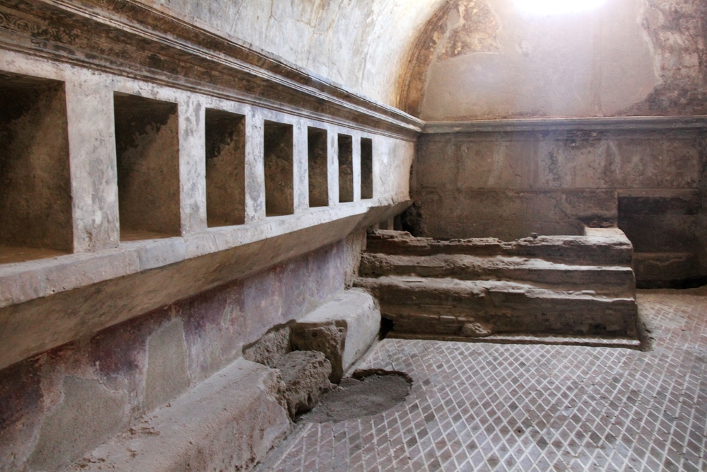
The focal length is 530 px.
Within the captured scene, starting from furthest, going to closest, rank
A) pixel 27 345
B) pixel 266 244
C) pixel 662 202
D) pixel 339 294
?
pixel 662 202 > pixel 339 294 > pixel 266 244 > pixel 27 345

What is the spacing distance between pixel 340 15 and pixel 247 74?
206cm

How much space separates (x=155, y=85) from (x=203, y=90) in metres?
0.34

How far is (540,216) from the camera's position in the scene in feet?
23.3

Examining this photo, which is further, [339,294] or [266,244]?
[339,294]

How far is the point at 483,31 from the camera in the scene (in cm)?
717

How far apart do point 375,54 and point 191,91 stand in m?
3.58

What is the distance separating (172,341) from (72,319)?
0.80 meters

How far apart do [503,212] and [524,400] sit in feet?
13.1

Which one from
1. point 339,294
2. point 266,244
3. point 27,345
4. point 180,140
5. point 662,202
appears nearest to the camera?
point 27,345

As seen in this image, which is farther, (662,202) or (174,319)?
(662,202)

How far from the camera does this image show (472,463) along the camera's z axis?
9.57 ft

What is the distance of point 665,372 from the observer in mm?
3982

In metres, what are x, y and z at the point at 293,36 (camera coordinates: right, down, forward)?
(-0.44, -1.47, 3.93)

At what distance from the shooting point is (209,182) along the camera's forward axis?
3281mm

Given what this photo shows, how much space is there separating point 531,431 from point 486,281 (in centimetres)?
208

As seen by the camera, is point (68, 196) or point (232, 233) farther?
point (232, 233)

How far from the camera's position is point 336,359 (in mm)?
3982

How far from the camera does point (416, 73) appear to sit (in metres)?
7.39

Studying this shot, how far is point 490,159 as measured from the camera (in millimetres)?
7230

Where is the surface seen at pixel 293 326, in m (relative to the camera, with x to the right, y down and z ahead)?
(-0.46, 0.70, 4.11)

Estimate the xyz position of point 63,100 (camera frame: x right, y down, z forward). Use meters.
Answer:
(-1.09, -0.51, 2.00)

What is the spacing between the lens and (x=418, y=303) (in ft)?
16.7
